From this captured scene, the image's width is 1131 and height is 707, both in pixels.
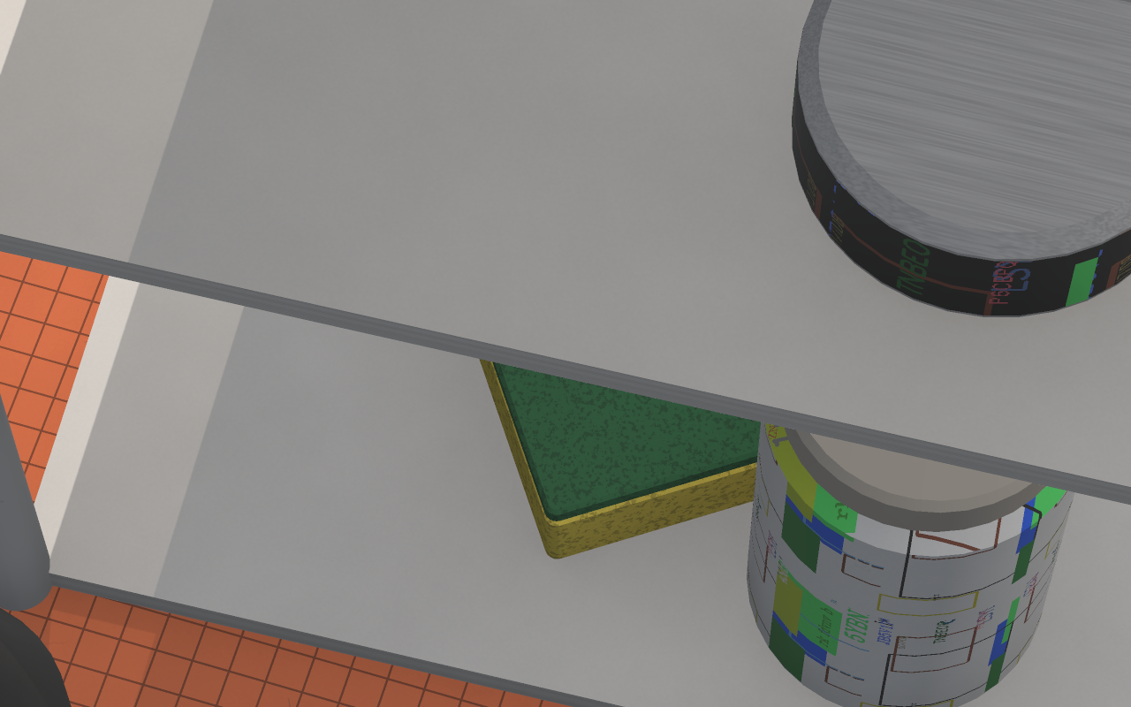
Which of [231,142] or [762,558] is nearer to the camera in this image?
[231,142]

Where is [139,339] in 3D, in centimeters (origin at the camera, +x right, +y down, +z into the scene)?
(-11.0, -0.4, 108.0)

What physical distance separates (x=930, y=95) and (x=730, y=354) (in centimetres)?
6.8

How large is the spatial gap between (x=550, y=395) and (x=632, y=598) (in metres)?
0.056

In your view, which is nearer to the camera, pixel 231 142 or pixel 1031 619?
pixel 231 142

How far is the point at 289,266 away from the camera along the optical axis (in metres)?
0.870

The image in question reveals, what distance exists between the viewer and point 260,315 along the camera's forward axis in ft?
3.551

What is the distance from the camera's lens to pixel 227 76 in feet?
2.917

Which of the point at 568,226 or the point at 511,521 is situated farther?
the point at 511,521

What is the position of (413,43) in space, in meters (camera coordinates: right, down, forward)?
(-0.032, -0.066, 0.892)

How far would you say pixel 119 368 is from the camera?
3.531ft

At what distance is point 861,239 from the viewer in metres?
0.853

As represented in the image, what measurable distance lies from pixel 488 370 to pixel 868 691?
0.428 feet

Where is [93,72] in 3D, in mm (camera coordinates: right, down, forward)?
(-101, -60, 890)

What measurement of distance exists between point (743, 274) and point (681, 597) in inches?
7.73

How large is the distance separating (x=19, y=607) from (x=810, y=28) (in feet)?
0.997

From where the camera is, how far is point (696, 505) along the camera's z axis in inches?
41.25

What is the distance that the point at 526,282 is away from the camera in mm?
868

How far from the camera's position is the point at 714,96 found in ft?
2.909

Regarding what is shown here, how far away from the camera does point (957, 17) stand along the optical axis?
0.854 m

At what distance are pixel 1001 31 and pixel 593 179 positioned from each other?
92mm
